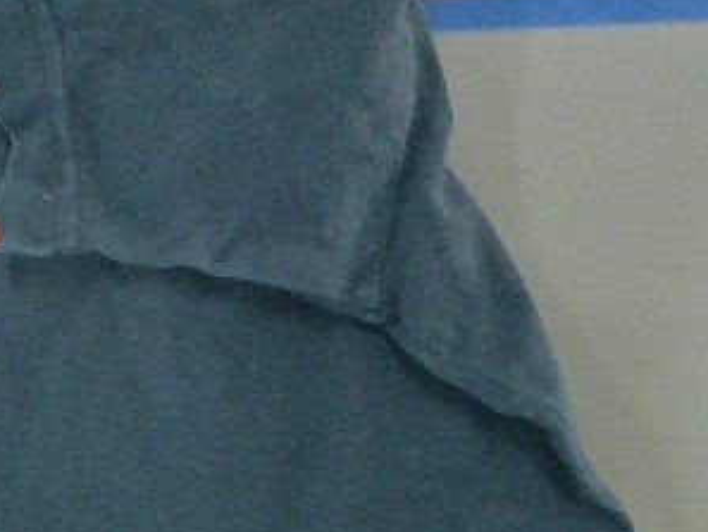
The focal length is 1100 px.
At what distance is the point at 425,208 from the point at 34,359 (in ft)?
0.403

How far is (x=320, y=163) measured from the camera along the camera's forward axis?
0.284m

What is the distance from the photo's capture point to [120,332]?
1.020ft

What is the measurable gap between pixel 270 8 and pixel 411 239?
7.1 centimetres

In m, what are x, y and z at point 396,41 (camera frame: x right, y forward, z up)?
(0.011, 0.276, 0.056)

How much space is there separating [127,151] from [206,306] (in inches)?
1.90

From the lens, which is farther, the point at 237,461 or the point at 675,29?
the point at 237,461

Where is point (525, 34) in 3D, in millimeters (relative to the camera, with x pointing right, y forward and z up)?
(44, 288, 60)

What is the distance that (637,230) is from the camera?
28.8 centimetres

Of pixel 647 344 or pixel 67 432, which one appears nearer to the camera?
pixel 647 344

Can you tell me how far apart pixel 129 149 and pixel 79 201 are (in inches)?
0.79

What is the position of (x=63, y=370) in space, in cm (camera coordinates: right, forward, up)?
(-8.4, 31.5, -3.0)

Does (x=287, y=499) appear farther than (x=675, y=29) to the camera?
Yes

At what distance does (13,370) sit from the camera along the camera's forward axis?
31.8cm

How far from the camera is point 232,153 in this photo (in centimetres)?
29.1

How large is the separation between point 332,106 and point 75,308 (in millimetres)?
97

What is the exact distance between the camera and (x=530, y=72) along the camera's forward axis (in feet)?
0.946

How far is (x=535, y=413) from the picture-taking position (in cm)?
27.9

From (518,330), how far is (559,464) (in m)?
0.037

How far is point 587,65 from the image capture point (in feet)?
0.938

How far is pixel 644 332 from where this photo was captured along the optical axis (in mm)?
290
